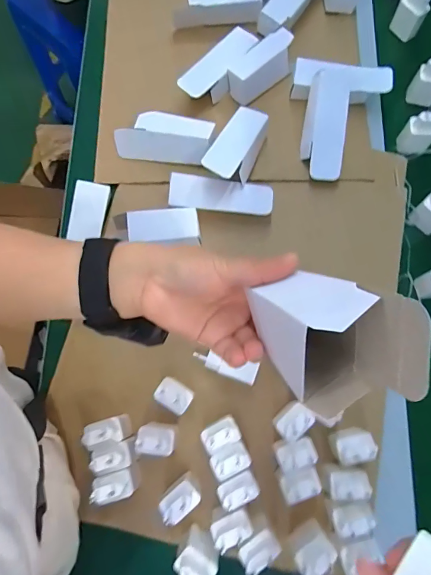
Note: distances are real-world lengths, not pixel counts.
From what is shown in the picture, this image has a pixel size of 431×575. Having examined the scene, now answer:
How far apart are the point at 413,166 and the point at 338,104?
15.2cm

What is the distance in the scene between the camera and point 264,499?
42.3 cm

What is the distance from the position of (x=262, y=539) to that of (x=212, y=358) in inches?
7.58

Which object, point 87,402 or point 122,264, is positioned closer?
point 122,264

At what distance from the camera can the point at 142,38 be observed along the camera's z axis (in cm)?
60.2

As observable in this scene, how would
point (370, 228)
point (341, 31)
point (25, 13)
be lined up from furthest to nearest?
1. point (25, 13)
2. point (341, 31)
3. point (370, 228)

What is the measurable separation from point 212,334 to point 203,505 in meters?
0.268

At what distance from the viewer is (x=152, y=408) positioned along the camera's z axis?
46.6 centimetres

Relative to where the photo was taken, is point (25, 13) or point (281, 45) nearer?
point (281, 45)

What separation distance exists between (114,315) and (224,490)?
0.229m

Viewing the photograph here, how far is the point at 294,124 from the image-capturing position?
54.4cm

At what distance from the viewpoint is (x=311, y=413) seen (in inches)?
15.69

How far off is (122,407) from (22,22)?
1.030 meters

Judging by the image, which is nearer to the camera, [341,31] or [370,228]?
[370,228]

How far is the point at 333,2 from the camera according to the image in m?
0.569

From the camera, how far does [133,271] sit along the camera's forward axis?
0.262m

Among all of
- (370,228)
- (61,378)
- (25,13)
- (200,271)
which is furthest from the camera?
(25,13)

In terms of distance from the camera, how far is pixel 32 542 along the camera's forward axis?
25.7 cm

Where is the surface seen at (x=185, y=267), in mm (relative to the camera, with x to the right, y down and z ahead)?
(-20, -13, 248)

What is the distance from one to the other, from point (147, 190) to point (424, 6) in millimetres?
487

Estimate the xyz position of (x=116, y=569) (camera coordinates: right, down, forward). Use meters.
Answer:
(-0.121, 0.347, 0.451)

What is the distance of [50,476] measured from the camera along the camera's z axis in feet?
1.121

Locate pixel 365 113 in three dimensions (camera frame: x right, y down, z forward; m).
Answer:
(0.215, -0.249, 0.530)
